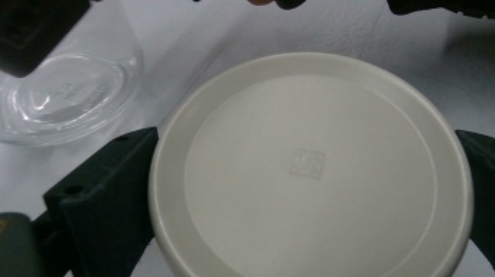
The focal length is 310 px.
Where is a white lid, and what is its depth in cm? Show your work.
Position in the image: (310, 181)
Opposite edges: (150, 195), (471, 195)
Size in pixels = 471 - 150 = 321 px
Real size ≈ 7.7 cm
Depth = focal length × real size / size in pixels = 310 × 7.7 / 321 = 7.4 cm
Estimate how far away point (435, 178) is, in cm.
7.9
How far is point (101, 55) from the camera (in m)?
0.216
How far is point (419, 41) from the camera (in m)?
0.243
